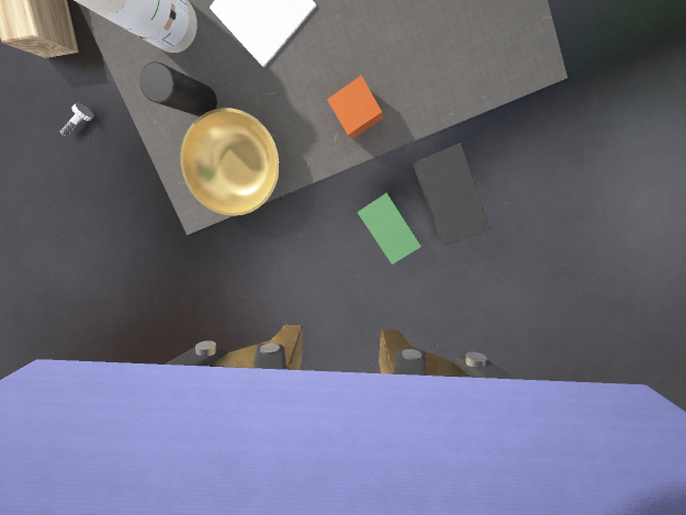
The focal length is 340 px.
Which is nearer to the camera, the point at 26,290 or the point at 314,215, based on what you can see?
the point at 314,215

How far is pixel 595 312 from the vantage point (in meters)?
0.362

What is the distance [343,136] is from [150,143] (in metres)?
0.217

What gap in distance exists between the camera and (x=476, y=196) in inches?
12.73

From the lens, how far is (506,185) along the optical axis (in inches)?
13.59

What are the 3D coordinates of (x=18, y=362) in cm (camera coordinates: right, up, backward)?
(-45.9, -14.9, -48.5)

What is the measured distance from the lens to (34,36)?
12.98 inches

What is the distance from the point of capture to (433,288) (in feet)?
1.245

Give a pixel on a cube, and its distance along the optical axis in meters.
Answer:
[356,108], 0.311 meters

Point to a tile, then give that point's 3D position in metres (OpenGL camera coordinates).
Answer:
(262, 19), at (-0.078, 0.234, -0.335)

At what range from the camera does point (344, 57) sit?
33.6 cm

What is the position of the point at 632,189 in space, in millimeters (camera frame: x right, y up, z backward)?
(280, 66, -331)

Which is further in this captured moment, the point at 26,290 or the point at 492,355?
the point at 26,290

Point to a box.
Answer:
[451, 194]

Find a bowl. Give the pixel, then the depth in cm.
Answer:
(229, 161), 37.1 cm

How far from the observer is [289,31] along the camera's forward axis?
0.334 metres

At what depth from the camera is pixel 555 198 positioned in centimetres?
34.2

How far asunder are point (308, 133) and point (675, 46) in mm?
338

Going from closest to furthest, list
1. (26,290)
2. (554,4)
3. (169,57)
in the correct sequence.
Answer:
1. (554,4)
2. (169,57)
3. (26,290)

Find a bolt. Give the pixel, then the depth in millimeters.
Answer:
(77, 118), 377 millimeters

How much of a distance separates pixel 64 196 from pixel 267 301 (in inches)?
10.97

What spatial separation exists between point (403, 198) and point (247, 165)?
17.1cm

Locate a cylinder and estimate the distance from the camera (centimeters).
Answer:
(176, 89), 29.4 centimeters
